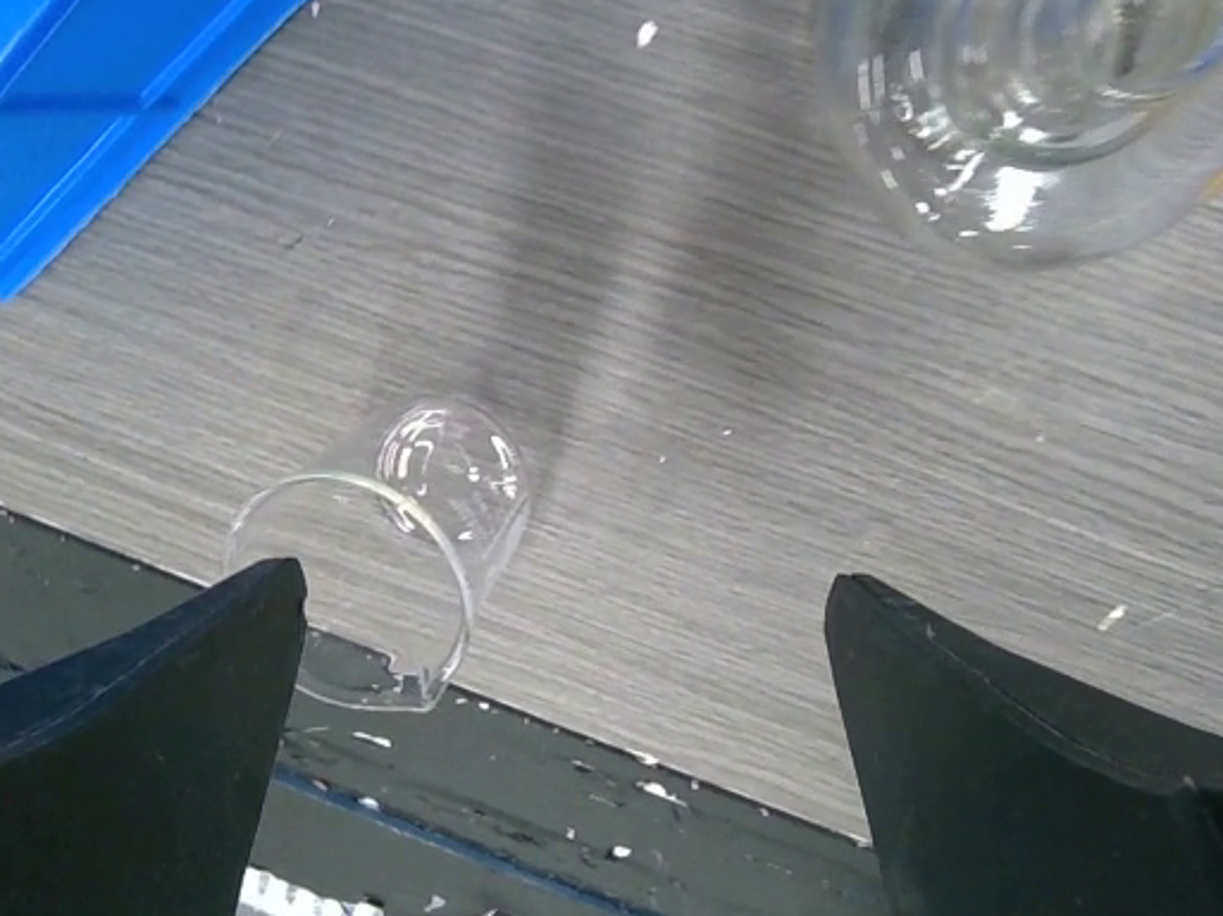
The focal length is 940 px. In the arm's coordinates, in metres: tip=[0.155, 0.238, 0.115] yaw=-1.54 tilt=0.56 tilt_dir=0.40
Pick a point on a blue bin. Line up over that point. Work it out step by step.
Blue bin: pixel (10, 56)
Spot straight below the gripper: (656, 418)
Error right in the picture ≈ -0.098 m
Error up in the picture ≈ 0.082 m
Picture right, in the arm's axes = (cos(yaw), sin(yaw)) = (cos(-1.54), sin(-1.54)) = (0.031, -1.000)
Picture up, in the arm's axes = (-sin(yaw), cos(yaw)) = (1.000, 0.031)
Move = error right · picture right + error up · picture up = -0.098 · (0.031, -1.000) + 0.082 · (1.000, 0.031) = (0.079, 0.101) m
Target = tip + move = (0.155, 0.238) + (0.079, 0.101) = (0.234, 0.339) m
Length of the move = √(0.079² + 0.101²) = 0.128 m
Lined up before the move (within 0.02 m)? 0.128 ≥ 0.02, so no
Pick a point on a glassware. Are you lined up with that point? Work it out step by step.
Glassware: pixel (401, 525)
Spot straight below the gripper: (656, 418)
Error right in the picture ≈ -0.073 m
Error up in the picture ≈ -0.038 m
Picture right, in the arm's axes = (cos(yaw), sin(yaw)) = (cos(-1.54), sin(-1.54)) = (0.031, -1.000)
Picture up, in the arm's axes = (-sin(yaw), cos(yaw)) = (1.000, 0.031)
Move = error right · picture right + error up · picture up = -0.073 · (0.031, -1.000) + (-0.038) · (1.000, 0.031) = (-0.040, 0.072) m
Target = tip + move = (0.155, 0.238) + (-0.040, 0.072) = (0.115, 0.310) m
Length of the move = √((-0.040)² + 0.072²) = 0.082 m
Lined up (within 0.02 m)? 0.082 ≥ 0.02, so no
